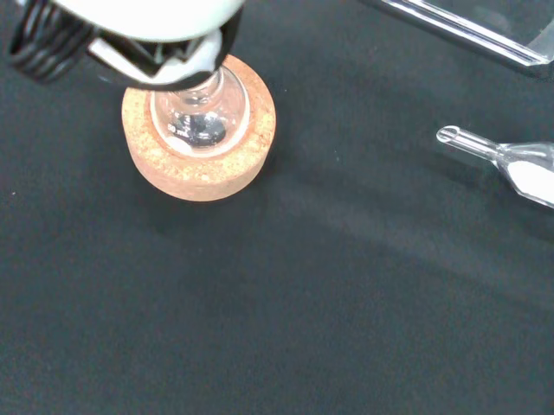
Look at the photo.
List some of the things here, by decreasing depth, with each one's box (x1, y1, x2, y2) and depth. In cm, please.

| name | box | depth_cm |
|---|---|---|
| glass weighing funnel | [360, 0, 554, 79] | 37.2 |
| glass weighing funnel | [436, 126, 554, 208] | 32.4 |
| round cork stand | [122, 55, 276, 201] | 26.4 |

